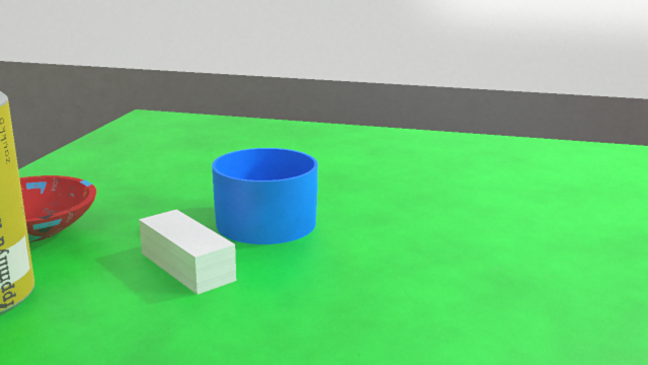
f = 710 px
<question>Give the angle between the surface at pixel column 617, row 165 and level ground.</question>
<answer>Roughly 0 deg.</answer>
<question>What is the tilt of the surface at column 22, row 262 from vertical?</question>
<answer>Roughly 0 deg.</answer>
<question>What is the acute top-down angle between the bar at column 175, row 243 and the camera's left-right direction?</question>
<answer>Roughly 50 deg.</answer>
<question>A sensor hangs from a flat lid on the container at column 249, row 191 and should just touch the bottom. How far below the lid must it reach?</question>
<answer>Roughly 4.0 centimeters.</answer>
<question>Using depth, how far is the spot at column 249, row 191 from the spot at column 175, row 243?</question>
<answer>Roughly 6.8 centimeters.</answer>
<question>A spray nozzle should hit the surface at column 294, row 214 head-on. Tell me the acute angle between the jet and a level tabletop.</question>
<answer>Roughly 2 deg.</answer>
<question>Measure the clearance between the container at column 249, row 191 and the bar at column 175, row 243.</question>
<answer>Roughly 2.9 centimeters.</answer>
